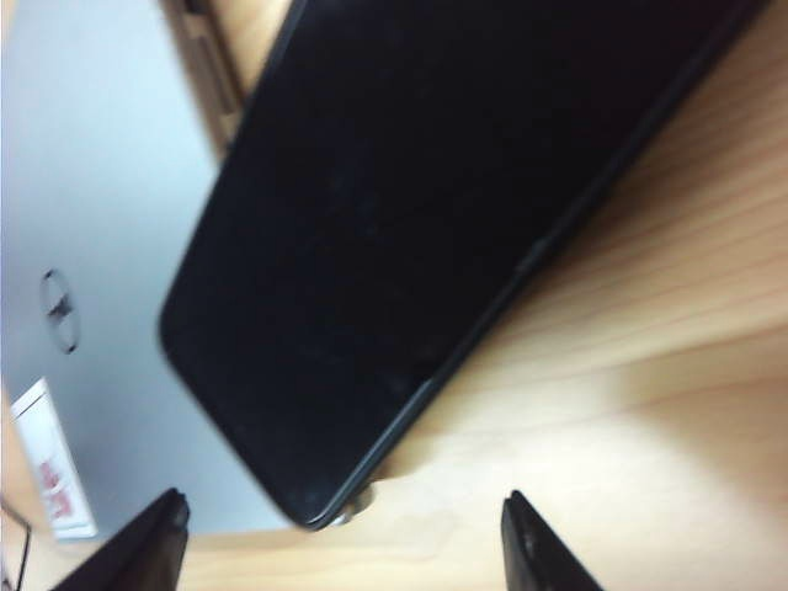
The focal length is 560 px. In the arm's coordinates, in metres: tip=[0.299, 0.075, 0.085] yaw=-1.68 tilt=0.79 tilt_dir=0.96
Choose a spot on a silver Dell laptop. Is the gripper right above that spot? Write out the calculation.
Silver Dell laptop: at (111, 166)
Going straight down, the gripper lands at: (511, 418)
Error right in the picture ≈ -0.154 m
Error up in the picture ≈ 0.058 m
Picture right, in the arm's axes = (cos(yaw), sin(yaw)) = (cos(-1.68), sin(-1.68)) = (-0.109, -0.994)
Picture up, in the arm's axes = (-sin(yaw), cos(yaw)) = (0.994, -0.109)
Move = error right · picture right + error up · picture up = -0.154 · (-0.109, -0.994) + 0.058 · (0.994, -0.109) = (0.074, 0.147) m
Goal = tip + move = (0.299, 0.075) + (0.074, 0.147) = (0.373, 0.222) m
Length of the move = √(0.074² + 0.147²) = 0.165 m
Lined up (within 0.02 m)? 0.165 ≥ 0.02, so no
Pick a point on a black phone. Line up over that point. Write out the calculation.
Black phone: at (425, 144)
Going straight down, the gripper lands at: (511, 418)
Error right in the picture ≈ -0.014 m
Error up in the picture ≈ 0.062 m
Picture right, in the arm's axes = (cos(yaw), sin(yaw)) = (cos(-1.68), sin(-1.68)) = (-0.109, -0.994)
Picture up, in the arm's axes = (-sin(yaw), cos(yaw)) = (0.994, -0.109)
Move = error right · picture right + error up · picture up = -0.014 · (-0.109, -0.994) + 0.062 · (0.994, -0.109) = (0.063, 0.007) m
Goal = tip + move = (0.299, 0.075) + (0.063, 0.007) = (0.362, 0.082) m
Length of the move = √(0.063² + 0.007²) = 0.063 m
Lined up to begin with (within 0.02 m)? 0.063 ≥ 0.02, so no
